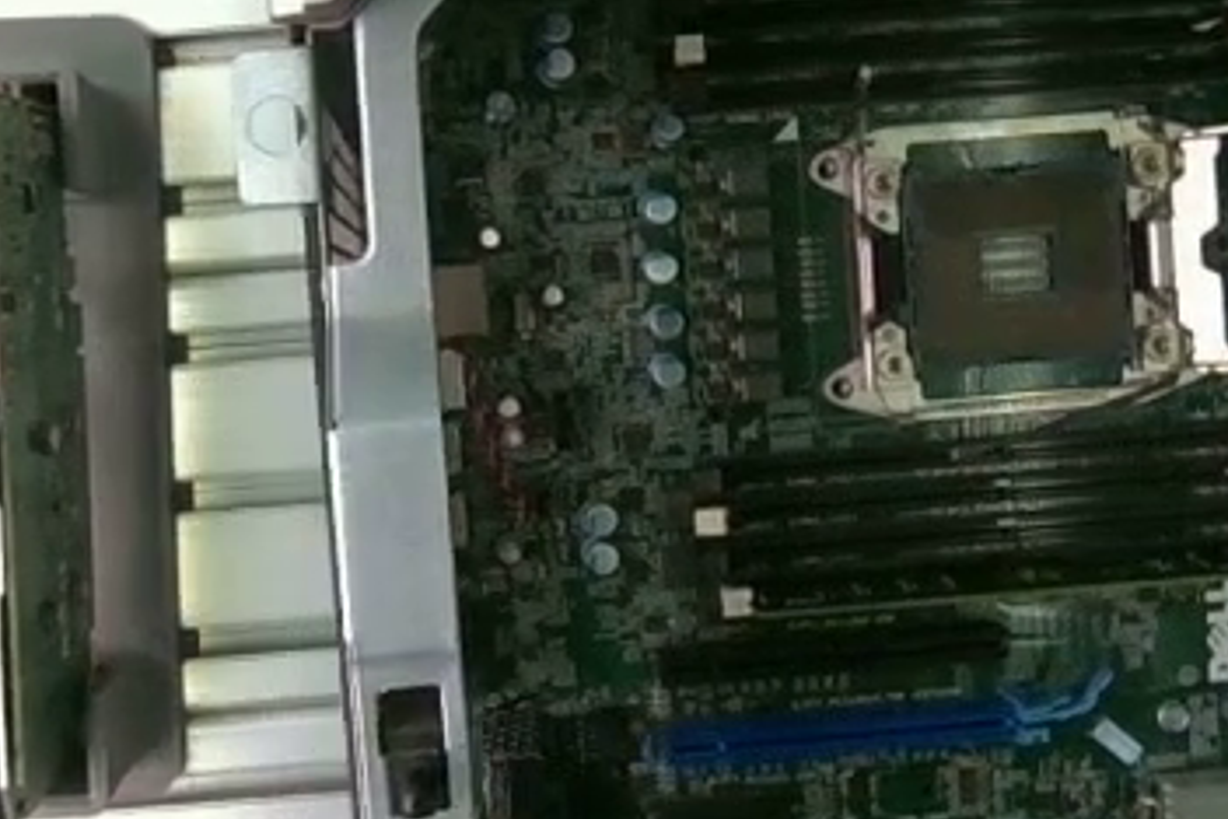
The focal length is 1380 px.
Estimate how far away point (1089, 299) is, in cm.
35.3
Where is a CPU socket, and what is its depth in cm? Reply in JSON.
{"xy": [1009, 239], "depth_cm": 35.3}
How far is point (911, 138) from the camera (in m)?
0.352
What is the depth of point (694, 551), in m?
0.352
